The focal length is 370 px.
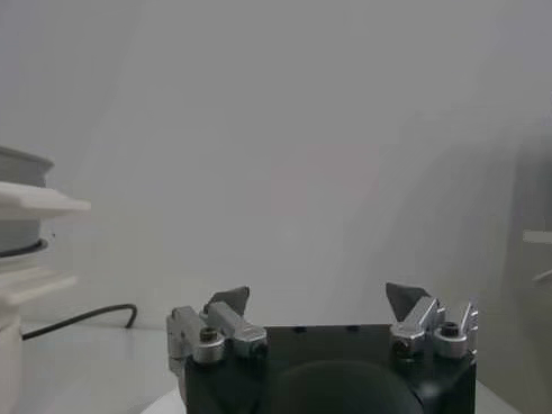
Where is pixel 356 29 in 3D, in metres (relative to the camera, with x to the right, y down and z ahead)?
(0.134, -0.291, 0.603)

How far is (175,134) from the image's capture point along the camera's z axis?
58.8 cm

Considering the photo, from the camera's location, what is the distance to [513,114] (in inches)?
24.75

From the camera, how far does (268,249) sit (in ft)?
1.96

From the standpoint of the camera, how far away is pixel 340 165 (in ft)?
1.99

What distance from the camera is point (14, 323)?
309 mm

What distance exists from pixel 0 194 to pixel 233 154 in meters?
0.38

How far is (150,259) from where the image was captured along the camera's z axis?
23.09 inches

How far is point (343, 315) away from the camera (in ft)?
1.99

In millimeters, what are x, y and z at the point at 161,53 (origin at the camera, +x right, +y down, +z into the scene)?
(-173, -234, 584)

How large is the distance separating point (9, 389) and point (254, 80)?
482 millimetres

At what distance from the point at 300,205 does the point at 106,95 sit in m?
0.34

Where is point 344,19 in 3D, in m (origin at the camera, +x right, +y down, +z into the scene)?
(0.113, -0.306, 0.601)

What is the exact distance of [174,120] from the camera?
587 mm

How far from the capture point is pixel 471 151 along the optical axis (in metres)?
0.62

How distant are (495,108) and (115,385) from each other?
704 millimetres

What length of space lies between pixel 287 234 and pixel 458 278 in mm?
310

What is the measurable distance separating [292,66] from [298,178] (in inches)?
7.04
